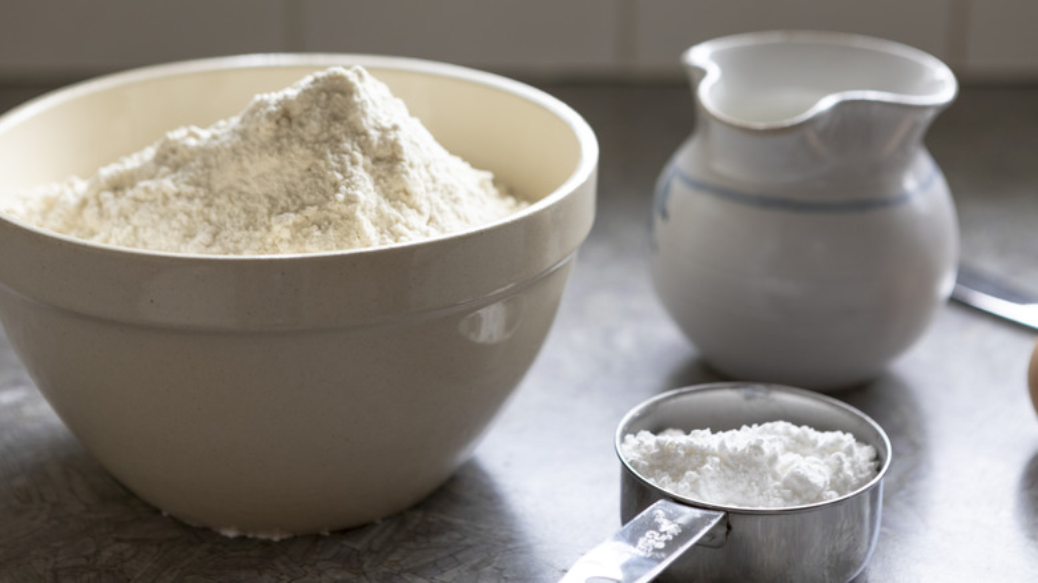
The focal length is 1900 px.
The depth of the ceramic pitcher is 62.9 centimeters.
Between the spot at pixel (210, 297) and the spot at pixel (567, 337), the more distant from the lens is the spot at pixel (567, 337).
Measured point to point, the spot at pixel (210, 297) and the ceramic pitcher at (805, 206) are 21.2 centimeters apart.
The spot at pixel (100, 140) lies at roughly 65.2 centimeters from the camera.
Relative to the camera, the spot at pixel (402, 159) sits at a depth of 56.9 centimeters.
